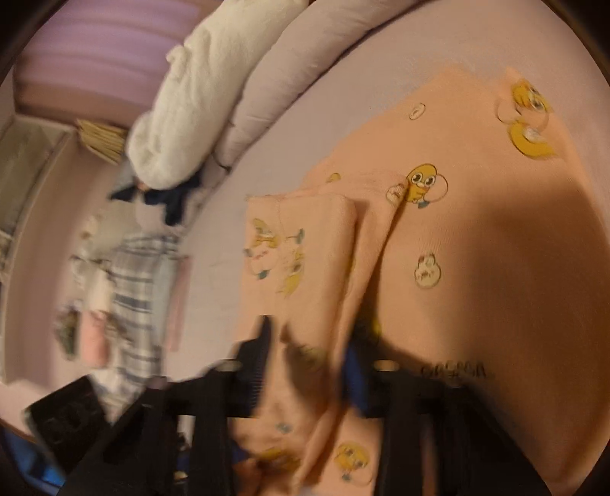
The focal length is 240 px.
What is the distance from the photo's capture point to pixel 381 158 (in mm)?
131

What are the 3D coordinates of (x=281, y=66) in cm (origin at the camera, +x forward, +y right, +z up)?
(23.7, -3.5, 27.6)

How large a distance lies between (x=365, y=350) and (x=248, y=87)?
0.386 metres

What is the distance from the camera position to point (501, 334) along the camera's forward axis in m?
0.068

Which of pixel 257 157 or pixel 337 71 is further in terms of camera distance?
pixel 257 157

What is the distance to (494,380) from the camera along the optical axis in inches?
2.52

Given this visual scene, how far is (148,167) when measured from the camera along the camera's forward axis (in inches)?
14.68

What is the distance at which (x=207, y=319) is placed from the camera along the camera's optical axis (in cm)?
33.8

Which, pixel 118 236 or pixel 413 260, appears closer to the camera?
pixel 413 260

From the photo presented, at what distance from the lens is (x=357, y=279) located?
4.18 inches

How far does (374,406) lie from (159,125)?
1.604 feet

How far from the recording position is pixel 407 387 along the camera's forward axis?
0.231 ft

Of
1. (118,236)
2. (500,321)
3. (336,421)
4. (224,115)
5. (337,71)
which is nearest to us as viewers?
(500,321)

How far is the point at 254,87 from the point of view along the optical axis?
0.912 feet

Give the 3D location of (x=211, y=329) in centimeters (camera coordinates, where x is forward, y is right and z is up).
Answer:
(32.0, -13.9, -8.9)

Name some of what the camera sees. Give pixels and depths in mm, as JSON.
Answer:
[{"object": "garment", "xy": [476, 248], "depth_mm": 82}, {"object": "white blanket", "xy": [198, 95], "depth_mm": 271}]

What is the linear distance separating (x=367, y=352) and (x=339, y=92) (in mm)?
256

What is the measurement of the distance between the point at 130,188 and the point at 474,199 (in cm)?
119.0
